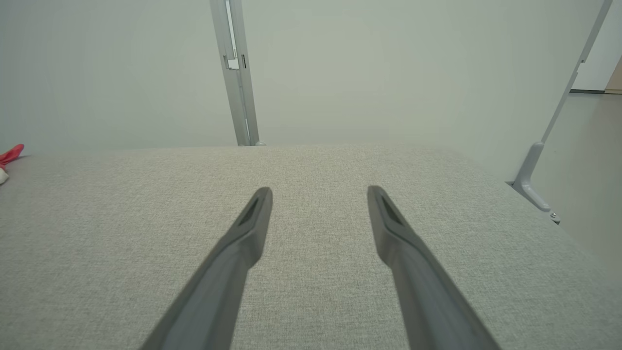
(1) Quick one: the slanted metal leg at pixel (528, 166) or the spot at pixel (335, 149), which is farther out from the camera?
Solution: My answer is the slanted metal leg at pixel (528, 166).
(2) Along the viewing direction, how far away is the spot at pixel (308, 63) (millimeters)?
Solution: I'd estimate 676 millimetres.
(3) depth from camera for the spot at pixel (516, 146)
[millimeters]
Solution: It's about 810 millimetres away.
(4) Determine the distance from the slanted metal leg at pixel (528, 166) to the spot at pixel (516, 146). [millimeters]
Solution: Close to 106 millimetres.
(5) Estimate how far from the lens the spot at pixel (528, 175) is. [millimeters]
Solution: That's 857 millimetres.
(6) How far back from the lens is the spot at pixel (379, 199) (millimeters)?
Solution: 95 millimetres.
